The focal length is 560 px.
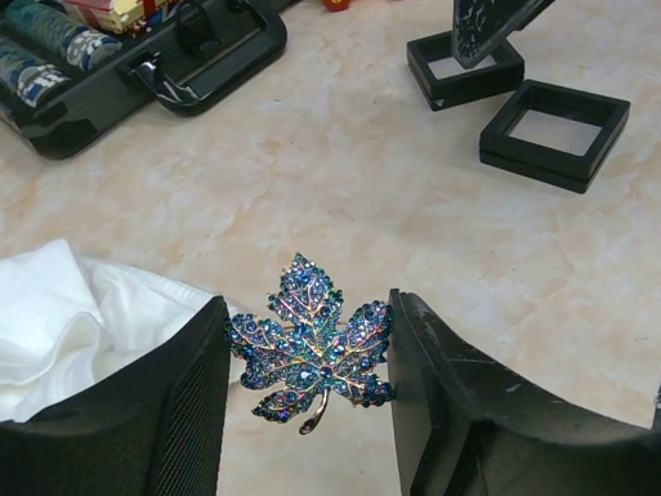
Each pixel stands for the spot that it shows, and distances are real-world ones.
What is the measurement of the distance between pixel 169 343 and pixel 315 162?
30.4 centimetres

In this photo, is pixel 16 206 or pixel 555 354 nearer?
pixel 555 354

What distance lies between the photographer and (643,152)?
13.65 inches

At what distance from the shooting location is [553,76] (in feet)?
1.34

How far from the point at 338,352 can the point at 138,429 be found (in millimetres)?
70

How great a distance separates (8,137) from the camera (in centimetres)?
50.7

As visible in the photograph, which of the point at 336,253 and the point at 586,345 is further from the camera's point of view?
the point at 336,253

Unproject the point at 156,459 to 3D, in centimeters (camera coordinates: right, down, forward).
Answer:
(-2.3, 2.8, 7.3)

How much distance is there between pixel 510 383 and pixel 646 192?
0.948 ft

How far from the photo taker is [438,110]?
410 millimetres

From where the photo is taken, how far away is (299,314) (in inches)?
5.32

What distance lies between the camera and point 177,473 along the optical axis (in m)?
0.08

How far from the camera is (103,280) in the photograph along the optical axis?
1.151 feet

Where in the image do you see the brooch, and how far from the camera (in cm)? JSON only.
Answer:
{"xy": [316, 344], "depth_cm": 13.3}

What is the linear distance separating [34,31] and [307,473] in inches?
18.35

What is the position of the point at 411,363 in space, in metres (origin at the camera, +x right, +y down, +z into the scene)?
(0.016, 0.023, 0.113)

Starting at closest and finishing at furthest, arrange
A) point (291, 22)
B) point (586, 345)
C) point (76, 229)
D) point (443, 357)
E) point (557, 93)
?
point (443, 357)
point (586, 345)
point (557, 93)
point (76, 229)
point (291, 22)

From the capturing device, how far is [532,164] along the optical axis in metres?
0.34
